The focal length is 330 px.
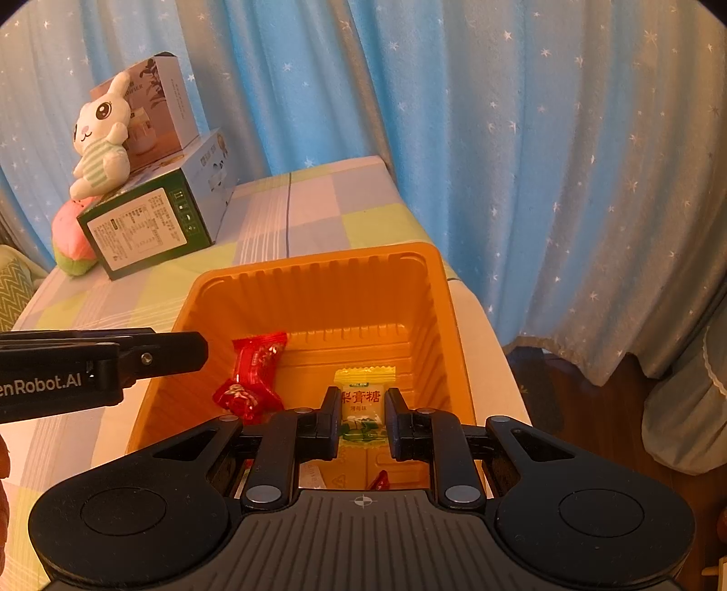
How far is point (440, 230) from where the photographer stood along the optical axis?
31.72 inches

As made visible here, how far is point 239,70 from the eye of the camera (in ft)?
1.645

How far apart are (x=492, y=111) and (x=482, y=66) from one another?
9.2 centimetres

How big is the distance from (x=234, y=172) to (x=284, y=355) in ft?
1.581

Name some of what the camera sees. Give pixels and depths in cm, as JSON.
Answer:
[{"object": "plush rabbit", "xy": [100, 136], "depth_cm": 33.4}, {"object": "yellow-green candy packet", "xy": [363, 404], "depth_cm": 13.6}, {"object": "orange plastic tray", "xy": [318, 272], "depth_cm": 27.9}, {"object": "green carton", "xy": [145, 227], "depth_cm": 40.7}]

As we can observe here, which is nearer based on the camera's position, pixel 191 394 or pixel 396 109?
pixel 191 394

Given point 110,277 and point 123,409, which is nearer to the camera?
point 123,409

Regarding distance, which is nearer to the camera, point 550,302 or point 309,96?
point 309,96

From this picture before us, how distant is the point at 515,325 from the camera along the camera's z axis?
102.0cm

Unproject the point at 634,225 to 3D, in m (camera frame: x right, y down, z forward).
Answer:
(0.675, -0.223, 0.623)

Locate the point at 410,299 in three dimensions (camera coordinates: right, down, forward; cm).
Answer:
(4.0, -1.3, 28.1)

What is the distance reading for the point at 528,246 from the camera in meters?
0.777

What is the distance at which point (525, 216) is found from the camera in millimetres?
705

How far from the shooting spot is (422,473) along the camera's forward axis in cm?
20.7

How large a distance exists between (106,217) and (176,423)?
14.32 inches

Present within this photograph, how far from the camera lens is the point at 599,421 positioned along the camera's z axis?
2.935 feet

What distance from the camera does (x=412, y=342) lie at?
277 mm

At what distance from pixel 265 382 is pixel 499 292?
0.747 metres
